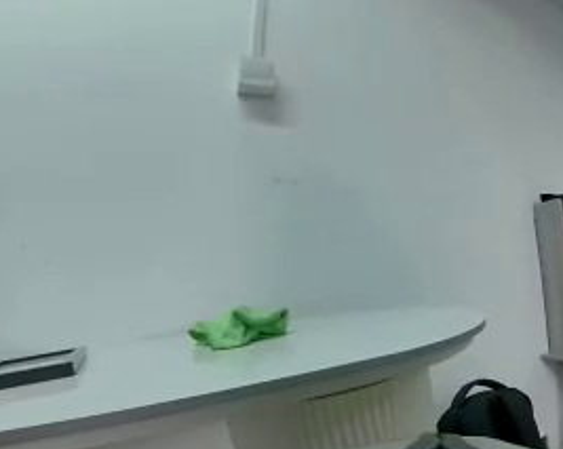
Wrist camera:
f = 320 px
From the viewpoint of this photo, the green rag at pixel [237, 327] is 15.5 inches away.
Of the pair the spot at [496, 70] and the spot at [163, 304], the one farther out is the spot at [496, 70].
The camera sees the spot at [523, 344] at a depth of 31.6 inches.
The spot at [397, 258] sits 30.8 inches from the camera.
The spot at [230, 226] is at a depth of 29.1 inches.
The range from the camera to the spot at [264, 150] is 31.1 inches.
